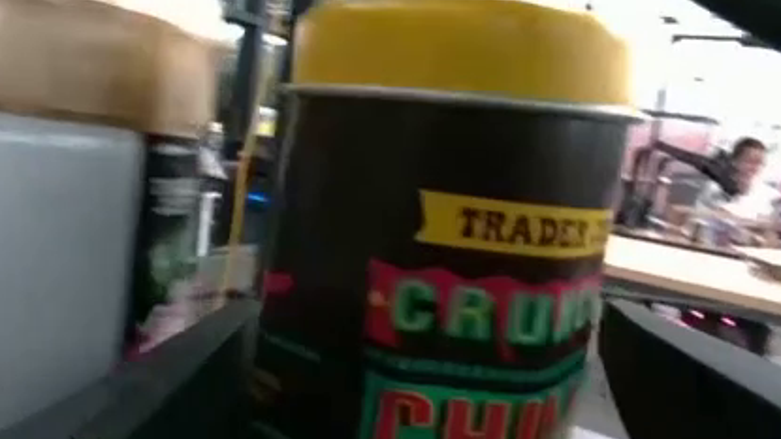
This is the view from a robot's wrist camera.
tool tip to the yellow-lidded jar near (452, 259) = 3.8 cm.
